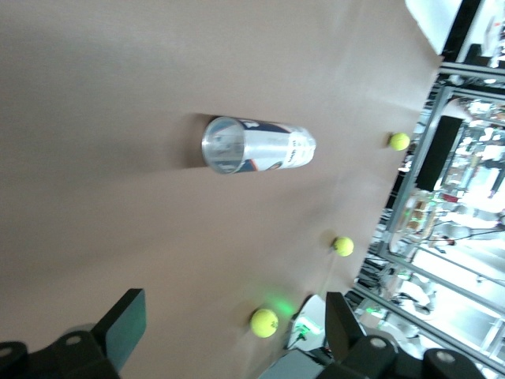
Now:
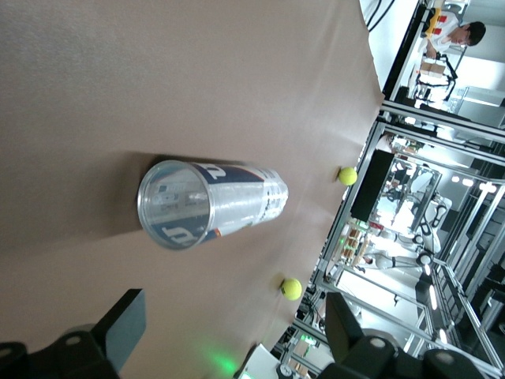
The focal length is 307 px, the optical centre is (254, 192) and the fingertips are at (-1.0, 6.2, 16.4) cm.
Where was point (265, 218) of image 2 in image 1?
[293, 162]
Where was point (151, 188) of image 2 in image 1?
[211, 137]
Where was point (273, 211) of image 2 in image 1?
[300, 158]
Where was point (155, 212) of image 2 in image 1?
[214, 154]
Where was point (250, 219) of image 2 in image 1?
[278, 159]
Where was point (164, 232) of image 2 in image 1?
[219, 166]
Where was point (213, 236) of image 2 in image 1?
[251, 168]
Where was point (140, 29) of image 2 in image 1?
[198, 37]
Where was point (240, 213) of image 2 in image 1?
[269, 153]
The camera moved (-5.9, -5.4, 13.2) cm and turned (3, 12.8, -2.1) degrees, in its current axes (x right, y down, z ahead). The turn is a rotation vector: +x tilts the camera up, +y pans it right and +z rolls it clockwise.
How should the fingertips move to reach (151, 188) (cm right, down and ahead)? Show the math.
Match in image 1: (211, 137)
Lens distortion: small
Without the rotation = (211, 137) rotated by (-3, -12.8, 2.1) degrees = (140, 148)
Shift in y = 148 - 188 = -40 px
Pixels from centre = 148 - 192 = -44 px
Depth = (focal length * move down - pixels from centre * move ahead) / shift = (307 * (-5.4) - (-44) * 13.2) / (-40) = (-1657.8 - (-580.8)) / (-40) = -1077 / (-40) = 26.9 cm
Right of the camera = (x - centre x) * depth / focal length = (151 - 254) * 26.9 / 307 = -9.0 cm
Down from the camera = (y - centre y) * depth / focal length = (188 - 192) * 26.9 / 307 = -0.4 cm
From the fingertips = (right, down, depth) - fingertips = (-9.0, -0.4, 26.9) - (-1.0, 6.2, 16.4) = (-8.0, -6.6, 10.5) cm
If I closed now, would that point be between the fingertips? no
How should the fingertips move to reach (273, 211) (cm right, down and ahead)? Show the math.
Match in image 1: (300, 158)
Lens distortion: small
Without the rotation = (300, 158) rotated by (-3, -12.8, 2.1) degrees = (232, 175)
Shift in x = 232 - 273 = -41 px
Pixels from centre = 232 - 254 = -22 px
Depth = (focal length * move right - pixels from centre * move ahead) / shift = (307 * (-5.9) - (-22) * 13.2) / (-41) = (-1811.3 - (-290.4)) / (-41) = -1520.9 / (-41) = 37.1 cm
Right of the camera = (x - centre x) * depth / focal length = (273 - 254) * 37.1 / 307 = 2.3 cm
Down from the camera = (y - centre y) * depth / focal length = (211 - 192) * 37.1 / 307 = 2.3 cm
From the fingertips = (right, down, depth) - fingertips = (2.3, 2.3, 37.1) - (-1.0, 6.2, 16.4) = (3.3, -3.9, 20.7) cm
If I closed now, would that point be between the fingertips? no
